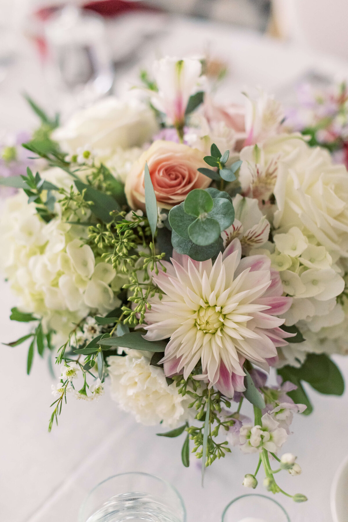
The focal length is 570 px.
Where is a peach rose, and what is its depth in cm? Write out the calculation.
Location: (166, 174)
Edges: (125, 192), (202, 159)
Apparent size = √((202 - 125)² + (192 - 159)²) = 84 px
Physical size ≈ 6.5 cm
Distance = focal length · physical size / apparent size = 570 · 6.5 / 84 = 44.1 cm
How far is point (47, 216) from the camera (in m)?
0.47
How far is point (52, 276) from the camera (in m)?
0.46
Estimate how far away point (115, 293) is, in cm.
46.4
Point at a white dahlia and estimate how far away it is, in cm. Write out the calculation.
Location: (219, 315)
Edges: (162, 359), (279, 279)
Apparent size = √((279 - 162)² + (359 - 279)²) = 142 px
Physical size ≈ 9.9 cm
Distance = focal length · physical size / apparent size = 570 · 9.9 / 142 = 39.7 cm
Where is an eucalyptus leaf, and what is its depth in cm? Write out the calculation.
Location: (206, 440)
Edges: (201, 485), (209, 397)
Apparent size = √((209 - 201)² + (485 - 397)²) = 88 px
Physical size ≈ 6.1 cm
Distance = focal length · physical size / apparent size = 570 · 6.1 / 88 = 39.5 cm
